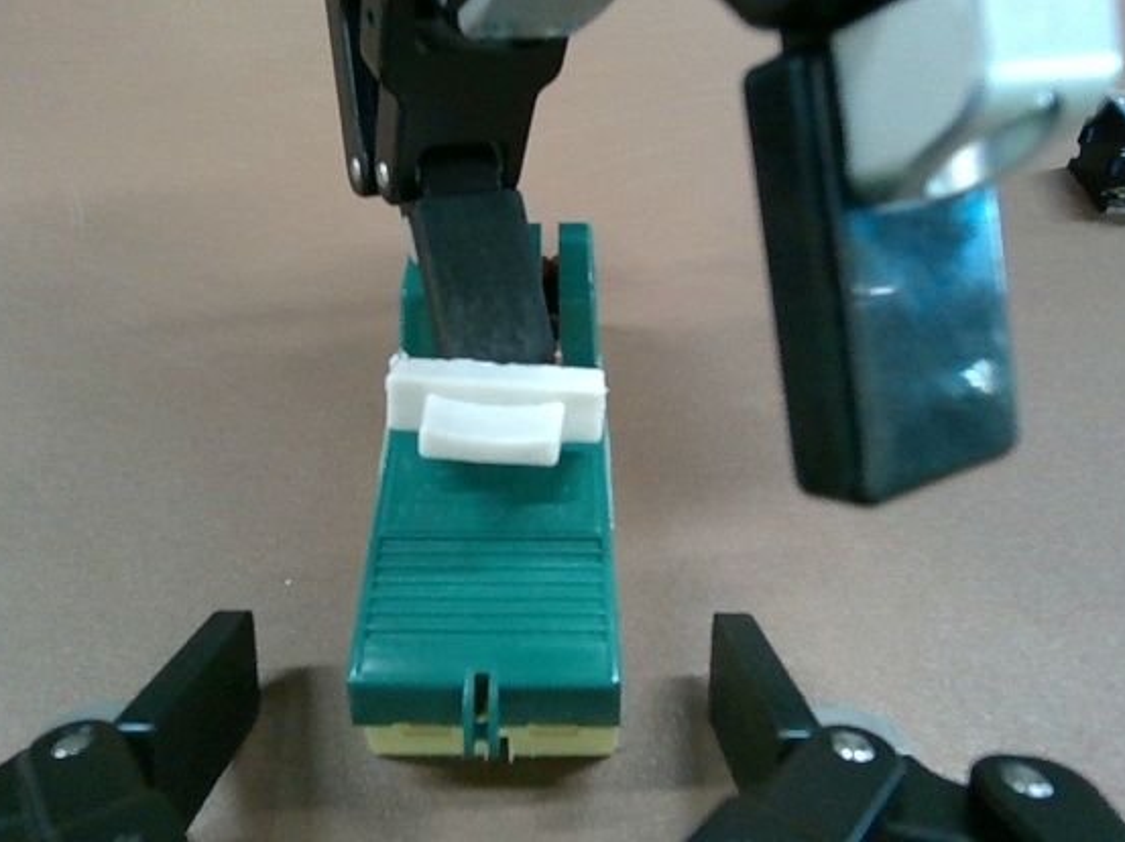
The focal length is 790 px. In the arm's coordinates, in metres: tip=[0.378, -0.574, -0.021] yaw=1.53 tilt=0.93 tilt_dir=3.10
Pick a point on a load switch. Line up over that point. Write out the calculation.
Load switch: pixel (489, 560)
Where the gripper would land: (485, 660)
Error right in the picture ≈ 0.003 m
Error up in the picture ≈ -0.002 m
Picture right, in the arm's axes = (cos(yaw), sin(yaw)) = (cos(1.53), sin(1.53)) = (0.041, 0.999)
Picture up, in the arm's axes = (-sin(yaw), cos(yaw)) = (-0.999, 0.041)
Move = error right × picture right + error up × picture up = 0.003 × (0.041, 0.999) + (-0.002) × (-0.999, 0.041) = (0.002, 0.003) m
New position = tip + move = (0.378, -0.574) + (0.002, 0.003) = (0.380, -0.571) m
Length of the move = √(0.002² + 0.003²) = 0.004 m
Lined up before the move (within 0.02 m)? 0.004 < 0.02, so yes
